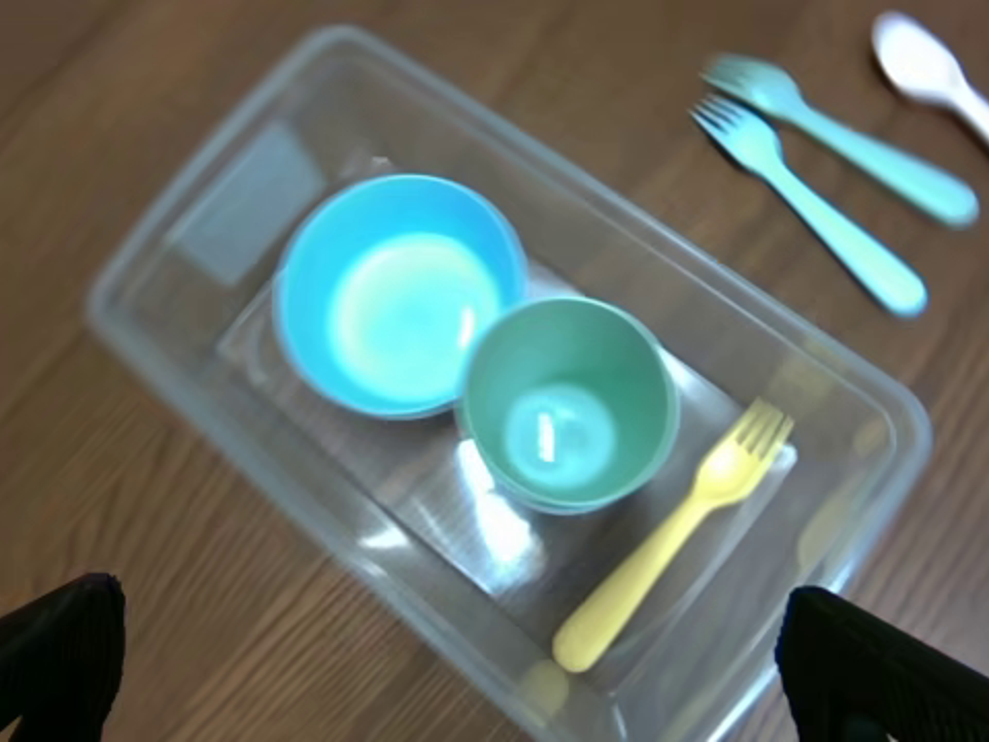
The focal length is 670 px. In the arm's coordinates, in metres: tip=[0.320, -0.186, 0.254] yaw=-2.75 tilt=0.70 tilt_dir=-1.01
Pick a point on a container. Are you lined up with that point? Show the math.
Container: pixel (483, 567)
Spot straight below the gripper: (521, 555)
Offset right in the picture ≈ -0.020 m
Offset up in the picture ≈ -0.007 m
Picture right, in the arm's axes = (cos(yaw), sin(yaw)) = (cos(-2.75), sin(-2.75)) = (-0.924, -0.382)
Picture up, in the arm's axes = (-sin(yaw), cos(yaw)) = (0.382, -0.924)
Move = offset right · picture right + offset up · picture up = -0.020 · (-0.924, -0.382) + (-0.007) · (0.382, -0.924) = (0.016, 0.014) m
Target = tip + move = (0.320, -0.186) + (0.016, 0.014) = (0.336, -0.172) m
Distance to move = √(0.016² + 0.014²) = 0.021 m
Lined up (within 0.02 m)? 0.021 ≥ 0.02, so no
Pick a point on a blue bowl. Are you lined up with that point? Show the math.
Blue bowl: pixel (400, 279)
Spot straight below the gripper: (521, 555)
Offset right in the picture ≈ -0.063 m
Offset up in the picture ≈ 0.145 m
Picture right, in the arm's axes = (cos(yaw), sin(yaw)) = (cos(-2.75), sin(-2.75)) = (-0.924, -0.382)
Picture up, in the arm's axes = (-sin(yaw), cos(yaw)) = (0.382, -0.924)
Move = offset right · picture right + offset up · picture up = -0.063 · (-0.924, -0.382) + 0.145 · (0.382, -0.924) = (0.114, -0.110) m
Target = tip + move = (0.320, -0.186) + (0.114, -0.110) = (0.434, -0.296) m
Distance to move = √(0.114² + (-0.110)²) = 0.158 m
Lined up (within 0.02 m)? 0.158 ≥ 0.02, so no
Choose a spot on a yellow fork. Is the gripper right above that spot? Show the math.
Yellow fork: pixel (734, 464)
Spot straight below the gripper: (521, 555)
Offset right in the picture ≈ 0.104 m
Offset up in the picture ≈ 0.043 m
Picture right, in the arm's axes = (cos(yaw), sin(yaw)) = (cos(-2.75), sin(-2.75)) = (-0.924, -0.382)
Picture up, in the arm's axes = (-sin(yaw), cos(yaw)) = (0.382, -0.924)
Move = offset right · picture right + offset up · picture up = 0.104 · (-0.924, -0.382) + 0.043 · (0.382, -0.924) = (-0.080, -0.079) m
Target = tip + move = (0.320, -0.186) + (-0.080, -0.079) = (0.240, -0.265) m
Distance to move = √((-0.080)² + (-0.079)²) = 0.112 m
Lined up (within 0.02 m)? 0.112 ≥ 0.02, so no
